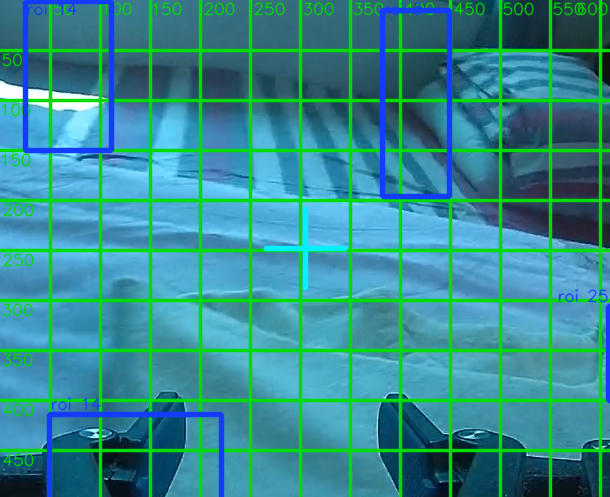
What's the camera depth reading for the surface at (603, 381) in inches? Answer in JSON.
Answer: {"estimate_in": 12.1}
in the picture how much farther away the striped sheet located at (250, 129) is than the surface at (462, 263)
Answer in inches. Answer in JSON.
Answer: {"estimate_in": 40.9}
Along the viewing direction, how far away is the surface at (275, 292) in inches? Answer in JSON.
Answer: {"estimate_in": 11.9}
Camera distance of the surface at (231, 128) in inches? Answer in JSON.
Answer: {"estimate_in": 56.1}
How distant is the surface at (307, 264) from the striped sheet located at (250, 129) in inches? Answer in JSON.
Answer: {"estimate_in": 44.4}
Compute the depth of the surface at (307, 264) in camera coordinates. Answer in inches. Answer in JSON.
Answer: {"estimate_in": 13.8}
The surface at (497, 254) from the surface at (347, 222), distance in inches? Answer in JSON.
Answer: {"estimate_in": 4.4}
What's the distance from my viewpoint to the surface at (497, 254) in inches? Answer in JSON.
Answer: {"estimate_in": 16.6}
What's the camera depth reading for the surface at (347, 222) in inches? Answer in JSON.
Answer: {"estimate_in": 16.2}
